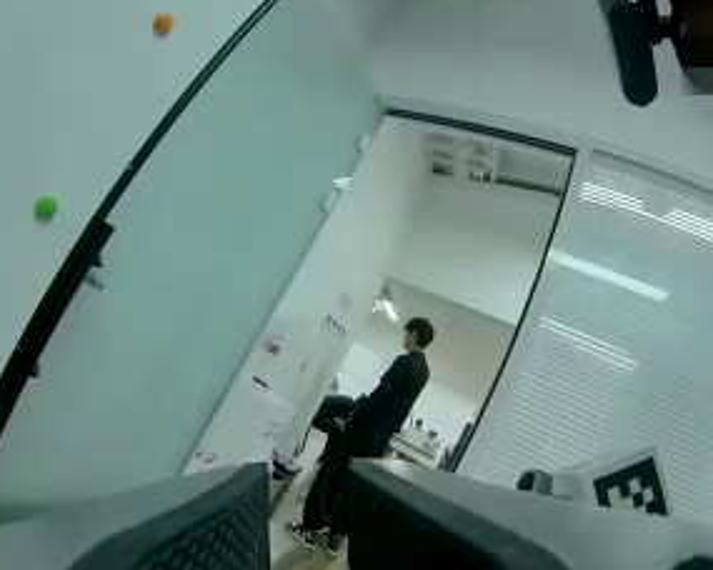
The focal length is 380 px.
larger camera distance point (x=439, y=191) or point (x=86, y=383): Point (x=439, y=191).
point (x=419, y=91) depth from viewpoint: 166.6 cm.
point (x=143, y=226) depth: 105.0 cm.
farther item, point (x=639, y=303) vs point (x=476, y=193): Point (x=476, y=193).
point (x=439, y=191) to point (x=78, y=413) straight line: 279.7 cm.
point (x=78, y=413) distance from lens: 102.6 cm.
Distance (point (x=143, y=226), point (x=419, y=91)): 135.1 cm.
